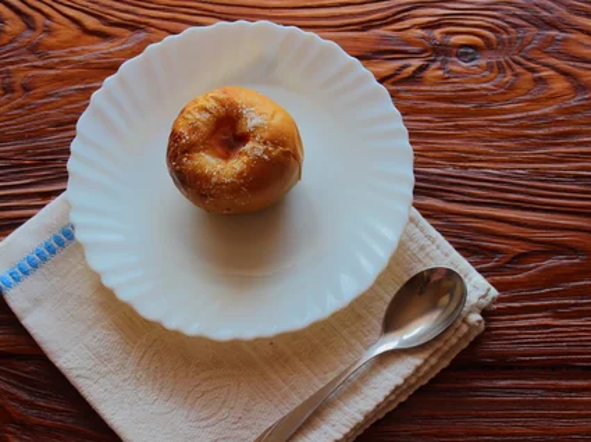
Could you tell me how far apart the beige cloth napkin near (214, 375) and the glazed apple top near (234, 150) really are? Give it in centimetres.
Looks like 12.4cm.
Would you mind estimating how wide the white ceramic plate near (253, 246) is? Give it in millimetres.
Around 190mm across.
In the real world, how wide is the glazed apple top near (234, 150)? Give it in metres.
0.073m, roughly.
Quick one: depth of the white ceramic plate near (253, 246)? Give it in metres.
Looks like 0.604m.
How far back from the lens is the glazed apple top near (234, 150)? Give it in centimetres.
Around 59.3cm.
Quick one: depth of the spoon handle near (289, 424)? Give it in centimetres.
It's roughly 58.8cm from the lens.
